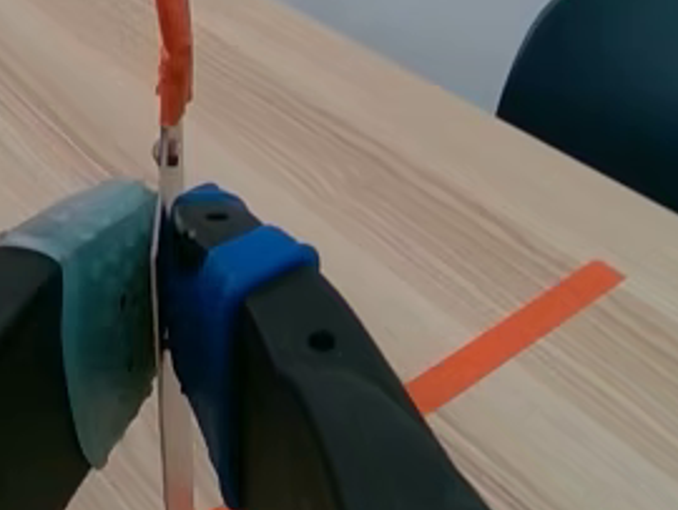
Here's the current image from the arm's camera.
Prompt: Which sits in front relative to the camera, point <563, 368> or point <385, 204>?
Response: Point <563, 368>

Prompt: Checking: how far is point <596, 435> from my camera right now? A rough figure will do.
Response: 44 cm

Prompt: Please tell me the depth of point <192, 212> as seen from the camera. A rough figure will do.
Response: 11 cm

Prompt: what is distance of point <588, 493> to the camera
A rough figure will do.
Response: 42 cm

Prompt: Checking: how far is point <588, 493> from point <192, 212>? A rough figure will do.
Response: 35 cm

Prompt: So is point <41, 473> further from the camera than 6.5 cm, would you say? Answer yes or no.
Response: Yes

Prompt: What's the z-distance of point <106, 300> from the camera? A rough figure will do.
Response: 11 cm

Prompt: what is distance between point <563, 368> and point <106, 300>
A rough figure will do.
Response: 39 cm

